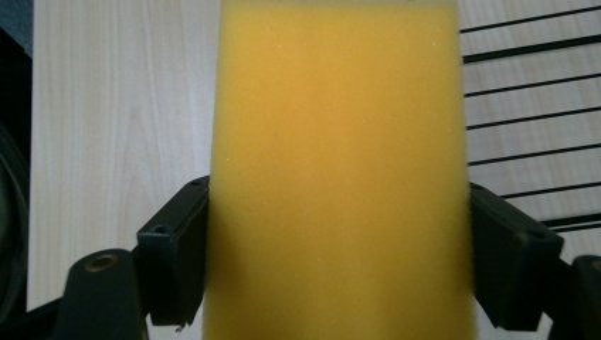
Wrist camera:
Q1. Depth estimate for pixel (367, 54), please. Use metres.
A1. 0.075 metres.

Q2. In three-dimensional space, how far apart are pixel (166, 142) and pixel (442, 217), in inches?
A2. 6.8 inches.

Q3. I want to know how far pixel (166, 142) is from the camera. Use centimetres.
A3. 19.5 centimetres.

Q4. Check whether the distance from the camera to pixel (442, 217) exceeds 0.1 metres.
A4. No.

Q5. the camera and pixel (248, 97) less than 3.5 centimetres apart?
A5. No.

